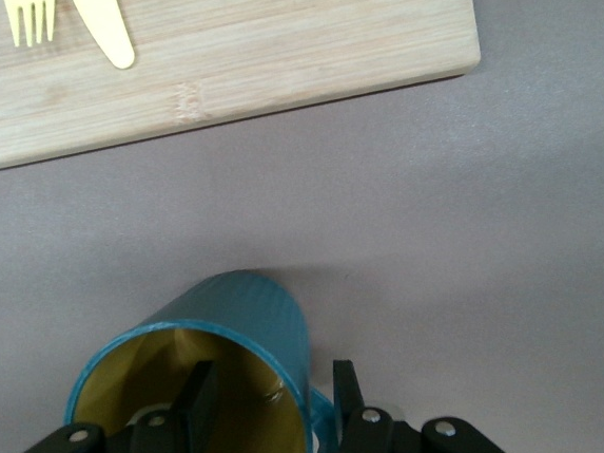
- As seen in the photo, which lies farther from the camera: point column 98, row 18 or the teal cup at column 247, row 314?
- It would be point column 98, row 18.
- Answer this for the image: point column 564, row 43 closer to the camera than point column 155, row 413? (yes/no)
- no
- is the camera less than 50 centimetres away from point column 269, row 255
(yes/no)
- yes
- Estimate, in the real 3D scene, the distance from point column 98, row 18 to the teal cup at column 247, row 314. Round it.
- My estimate is 16 centimetres.
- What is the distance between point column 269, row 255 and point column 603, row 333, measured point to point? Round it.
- Close to 18 centimetres.
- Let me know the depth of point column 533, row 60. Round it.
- 21 centimetres from the camera.
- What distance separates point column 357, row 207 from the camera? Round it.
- The depth is 22 centimetres.
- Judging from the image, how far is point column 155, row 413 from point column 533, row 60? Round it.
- About 23 centimetres.
